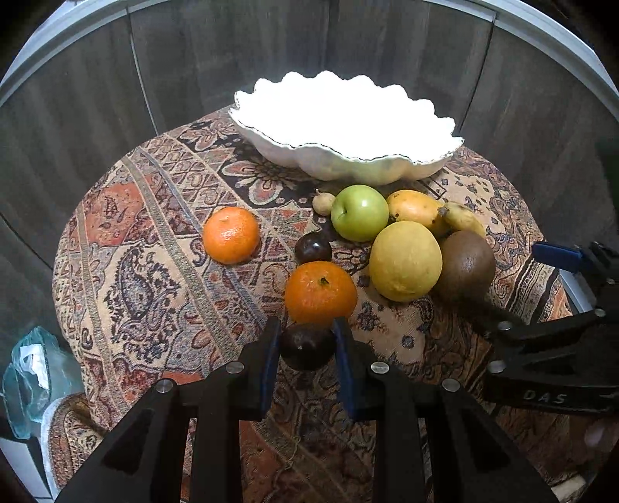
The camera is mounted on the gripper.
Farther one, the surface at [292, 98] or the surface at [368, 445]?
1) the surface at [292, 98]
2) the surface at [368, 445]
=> 1
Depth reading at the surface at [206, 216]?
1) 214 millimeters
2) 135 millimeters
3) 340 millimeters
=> 1
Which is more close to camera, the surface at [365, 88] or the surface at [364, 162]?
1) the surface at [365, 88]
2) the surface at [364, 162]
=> 2
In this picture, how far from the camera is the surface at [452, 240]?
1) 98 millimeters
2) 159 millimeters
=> 2
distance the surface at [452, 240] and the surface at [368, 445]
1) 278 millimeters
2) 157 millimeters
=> 2
